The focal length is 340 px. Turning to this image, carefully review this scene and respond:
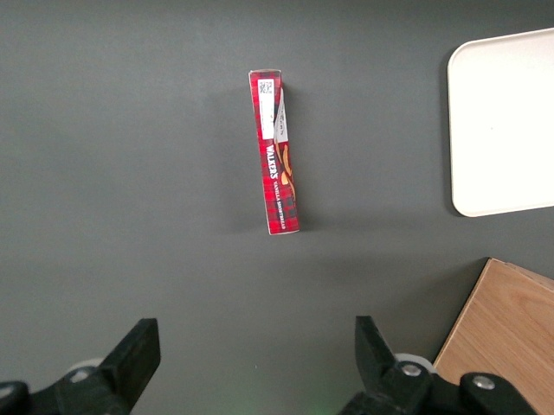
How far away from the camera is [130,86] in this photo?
512 millimetres

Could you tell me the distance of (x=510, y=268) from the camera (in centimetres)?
50.8

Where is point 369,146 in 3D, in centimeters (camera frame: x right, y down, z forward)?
(14.1, -10.3, 52.7)

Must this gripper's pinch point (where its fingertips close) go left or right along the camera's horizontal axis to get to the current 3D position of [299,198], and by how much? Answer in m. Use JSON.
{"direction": "right", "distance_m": 0.045}

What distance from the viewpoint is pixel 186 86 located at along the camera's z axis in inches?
20.12

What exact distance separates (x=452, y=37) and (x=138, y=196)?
540 millimetres

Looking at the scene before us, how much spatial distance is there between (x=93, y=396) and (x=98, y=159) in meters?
0.526

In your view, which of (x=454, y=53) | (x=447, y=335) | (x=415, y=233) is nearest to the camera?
(x=454, y=53)

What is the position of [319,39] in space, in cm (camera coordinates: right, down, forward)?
(6.0, -25.5, 49.3)

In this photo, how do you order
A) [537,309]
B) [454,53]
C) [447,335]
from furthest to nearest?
[447,335] → [454,53] → [537,309]

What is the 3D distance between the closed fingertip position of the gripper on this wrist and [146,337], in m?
0.051

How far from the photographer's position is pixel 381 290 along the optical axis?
22.86 inches

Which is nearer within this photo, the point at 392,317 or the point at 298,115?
the point at 298,115

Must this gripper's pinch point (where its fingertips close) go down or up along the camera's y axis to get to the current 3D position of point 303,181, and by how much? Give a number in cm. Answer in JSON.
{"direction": "up", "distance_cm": 10.1}

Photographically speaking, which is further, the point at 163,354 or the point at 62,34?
the point at 163,354

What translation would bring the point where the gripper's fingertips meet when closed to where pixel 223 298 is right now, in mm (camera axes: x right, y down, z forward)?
(-86, 100, 426)

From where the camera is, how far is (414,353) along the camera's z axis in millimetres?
607

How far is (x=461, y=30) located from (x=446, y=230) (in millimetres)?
303

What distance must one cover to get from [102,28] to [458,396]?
602mm

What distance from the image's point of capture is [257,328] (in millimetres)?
601

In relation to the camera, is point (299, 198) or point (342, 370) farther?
point (342, 370)

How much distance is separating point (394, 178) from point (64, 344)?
0.657m

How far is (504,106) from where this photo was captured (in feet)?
1.656

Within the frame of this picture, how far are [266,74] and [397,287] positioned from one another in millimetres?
408

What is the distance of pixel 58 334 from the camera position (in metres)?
0.610

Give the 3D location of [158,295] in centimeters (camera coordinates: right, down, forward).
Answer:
(-21.3, 14.7, 59.0)

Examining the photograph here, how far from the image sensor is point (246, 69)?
504 mm
